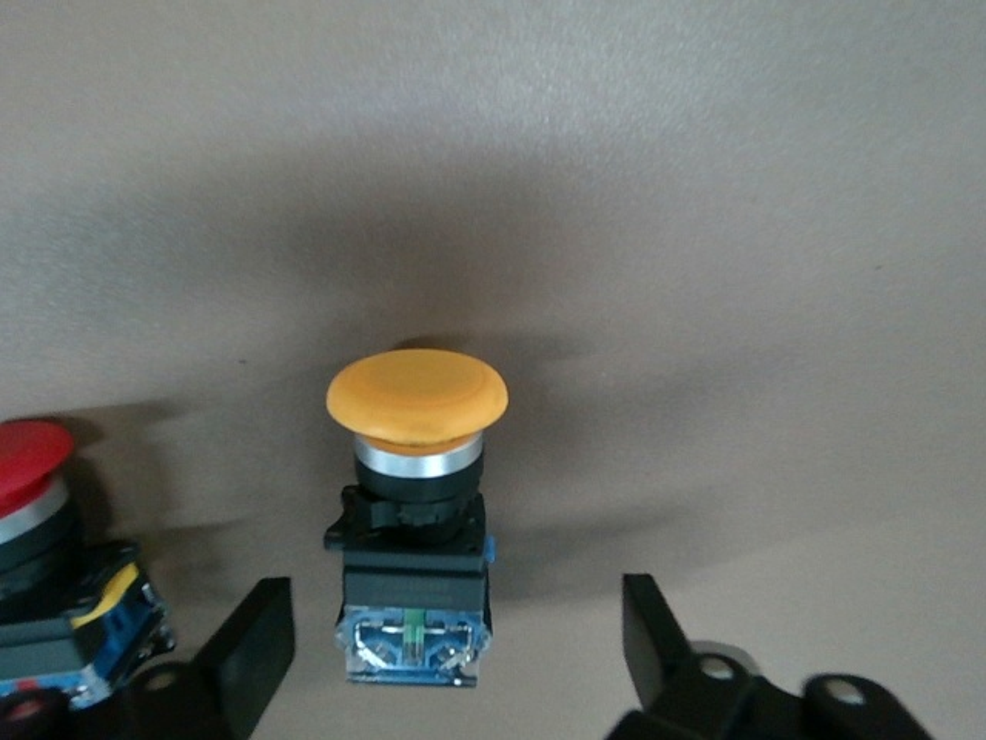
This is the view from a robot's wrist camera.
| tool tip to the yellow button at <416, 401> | 66 millimetres |
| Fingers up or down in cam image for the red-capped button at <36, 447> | up |
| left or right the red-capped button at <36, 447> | left |
